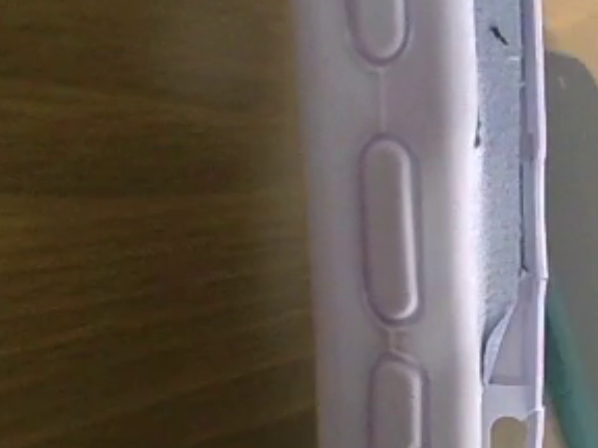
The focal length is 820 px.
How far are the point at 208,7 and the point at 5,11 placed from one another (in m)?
0.03

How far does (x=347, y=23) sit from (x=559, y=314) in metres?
0.09

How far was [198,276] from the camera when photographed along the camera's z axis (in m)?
0.10

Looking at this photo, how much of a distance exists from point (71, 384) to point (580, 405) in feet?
0.27

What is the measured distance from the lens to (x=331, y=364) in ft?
0.18

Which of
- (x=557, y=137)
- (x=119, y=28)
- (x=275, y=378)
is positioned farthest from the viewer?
(x=557, y=137)

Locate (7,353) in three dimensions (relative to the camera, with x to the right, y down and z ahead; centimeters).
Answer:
(-2.8, 1.3, 8.1)

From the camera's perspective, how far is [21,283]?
0.08 m

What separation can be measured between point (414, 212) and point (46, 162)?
45mm

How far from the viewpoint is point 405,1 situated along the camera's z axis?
0.05 meters

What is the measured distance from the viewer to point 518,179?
0.12 meters

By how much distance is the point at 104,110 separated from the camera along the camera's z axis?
9.0 centimetres

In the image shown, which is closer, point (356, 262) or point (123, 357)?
point (356, 262)

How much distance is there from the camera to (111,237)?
9.1 cm

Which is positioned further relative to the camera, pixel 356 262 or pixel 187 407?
pixel 187 407

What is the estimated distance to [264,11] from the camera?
0.11 meters

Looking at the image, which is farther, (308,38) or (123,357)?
(123,357)

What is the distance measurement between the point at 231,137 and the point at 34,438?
0.144 feet

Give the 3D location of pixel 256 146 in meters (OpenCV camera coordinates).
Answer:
(-0.005, -0.010, 0.111)

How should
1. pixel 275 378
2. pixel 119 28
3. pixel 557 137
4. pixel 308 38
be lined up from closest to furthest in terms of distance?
pixel 308 38 < pixel 119 28 < pixel 275 378 < pixel 557 137

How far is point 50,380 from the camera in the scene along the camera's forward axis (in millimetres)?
85

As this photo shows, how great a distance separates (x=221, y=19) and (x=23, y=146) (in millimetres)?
32

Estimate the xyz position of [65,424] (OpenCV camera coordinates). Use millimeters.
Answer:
(-25, 21, 87)
